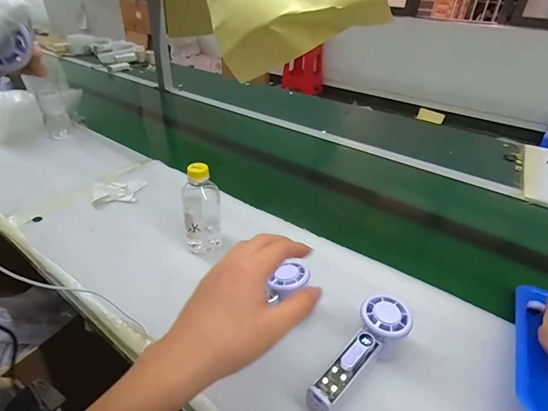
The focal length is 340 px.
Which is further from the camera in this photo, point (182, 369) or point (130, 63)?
point (130, 63)

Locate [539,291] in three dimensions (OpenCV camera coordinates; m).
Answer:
(0.378, 0.123, 0.479)

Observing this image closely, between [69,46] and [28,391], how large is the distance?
2.033 metres

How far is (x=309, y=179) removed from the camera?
0.696 meters

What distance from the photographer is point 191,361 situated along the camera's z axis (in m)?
0.240

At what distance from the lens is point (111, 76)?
5.050ft

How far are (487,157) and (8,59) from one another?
1261 mm

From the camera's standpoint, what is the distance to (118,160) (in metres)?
1.065

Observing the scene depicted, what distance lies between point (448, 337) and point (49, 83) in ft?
3.288

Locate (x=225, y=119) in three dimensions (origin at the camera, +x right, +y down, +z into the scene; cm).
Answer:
(-19.7, -35.1, 136.9)

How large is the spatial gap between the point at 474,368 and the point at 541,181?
599 mm

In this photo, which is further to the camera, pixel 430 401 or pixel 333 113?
pixel 333 113

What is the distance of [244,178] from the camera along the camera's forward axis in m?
0.791

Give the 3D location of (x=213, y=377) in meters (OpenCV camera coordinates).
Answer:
(-0.045, 0.127, 0.249)

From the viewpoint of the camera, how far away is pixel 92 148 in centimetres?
98.9

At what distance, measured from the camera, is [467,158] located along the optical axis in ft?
3.840

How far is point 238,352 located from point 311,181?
0.481 m

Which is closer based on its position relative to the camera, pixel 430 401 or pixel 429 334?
pixel 430 401

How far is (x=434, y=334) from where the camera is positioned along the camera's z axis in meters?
0.457

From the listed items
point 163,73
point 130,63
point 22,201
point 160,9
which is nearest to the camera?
point 22,201

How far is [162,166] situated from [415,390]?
26.36 inches

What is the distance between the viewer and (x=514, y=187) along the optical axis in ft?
2.569

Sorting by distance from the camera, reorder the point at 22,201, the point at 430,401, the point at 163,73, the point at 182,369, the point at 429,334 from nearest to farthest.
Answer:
the point at 182,369, the point at 430,401, the point at 429,334, the point at 22,201, the point at 163,73
